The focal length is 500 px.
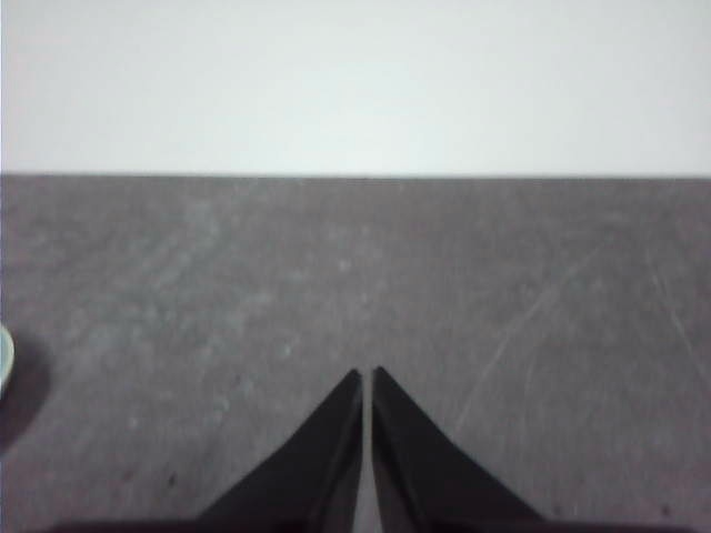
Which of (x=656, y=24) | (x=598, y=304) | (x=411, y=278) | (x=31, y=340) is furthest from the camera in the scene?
(x=656, y=24)

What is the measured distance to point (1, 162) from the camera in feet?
2.462

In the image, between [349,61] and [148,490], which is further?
[349,61]

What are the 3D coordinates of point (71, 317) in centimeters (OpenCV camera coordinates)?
(-23.6, 4.2, 40.7)

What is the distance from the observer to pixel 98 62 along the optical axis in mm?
679

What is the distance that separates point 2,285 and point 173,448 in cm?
28.9

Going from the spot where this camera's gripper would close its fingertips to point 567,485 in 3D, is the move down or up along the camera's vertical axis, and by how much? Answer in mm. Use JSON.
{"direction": "down", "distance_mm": 85}

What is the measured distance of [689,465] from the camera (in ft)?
0.891

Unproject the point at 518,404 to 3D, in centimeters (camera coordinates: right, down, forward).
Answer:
(9.6, 8.8, 31.4)

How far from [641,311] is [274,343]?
294 millimetres

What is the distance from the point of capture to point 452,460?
8.0 cm

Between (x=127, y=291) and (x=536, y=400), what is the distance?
34.6 cm

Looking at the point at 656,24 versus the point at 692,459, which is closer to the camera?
the point at 692,459

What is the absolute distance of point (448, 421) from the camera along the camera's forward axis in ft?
0.989

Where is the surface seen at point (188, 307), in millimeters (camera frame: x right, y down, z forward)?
(-147, 35, 418)

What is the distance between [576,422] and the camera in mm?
300

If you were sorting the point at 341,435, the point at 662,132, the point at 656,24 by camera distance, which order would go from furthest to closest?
the point at 662,132 > the point at 656,24 > the point at 341,435

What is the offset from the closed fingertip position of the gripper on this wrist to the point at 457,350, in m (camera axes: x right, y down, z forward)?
(0.066, 0.032, 0.240)

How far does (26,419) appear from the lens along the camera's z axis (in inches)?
11.91

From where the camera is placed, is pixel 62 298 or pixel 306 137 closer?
pixel 62 298

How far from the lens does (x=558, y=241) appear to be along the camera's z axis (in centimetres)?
52.5

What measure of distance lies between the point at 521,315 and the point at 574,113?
396 millimetres

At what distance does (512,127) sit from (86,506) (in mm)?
634

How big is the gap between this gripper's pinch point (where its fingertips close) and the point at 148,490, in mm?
195

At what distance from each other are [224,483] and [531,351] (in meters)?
0.223

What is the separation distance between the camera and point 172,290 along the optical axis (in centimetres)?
44.4

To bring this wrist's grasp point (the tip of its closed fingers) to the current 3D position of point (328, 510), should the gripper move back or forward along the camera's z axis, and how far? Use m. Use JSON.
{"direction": "back", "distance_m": 0.047}
